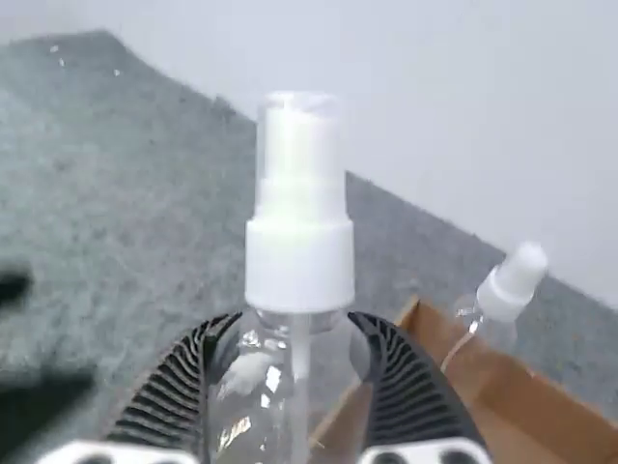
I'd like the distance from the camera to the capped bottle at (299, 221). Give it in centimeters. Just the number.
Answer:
10
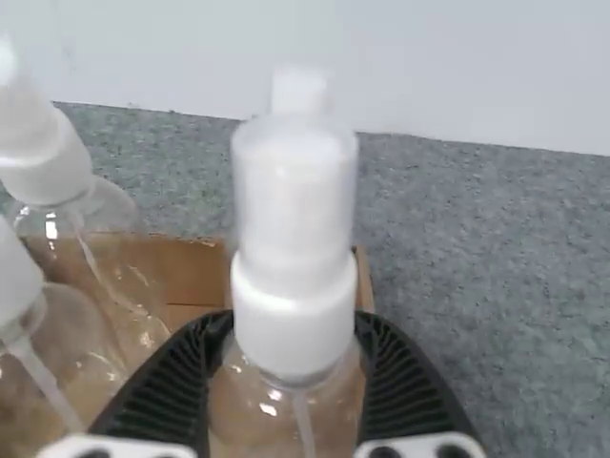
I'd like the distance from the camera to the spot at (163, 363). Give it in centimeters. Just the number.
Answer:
10
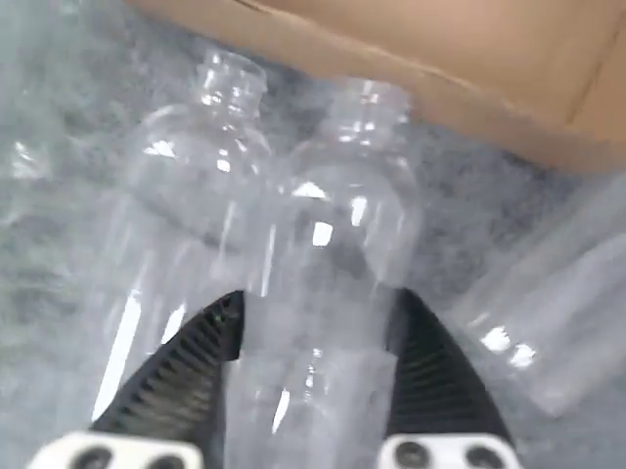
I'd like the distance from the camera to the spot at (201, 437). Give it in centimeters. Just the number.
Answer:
8
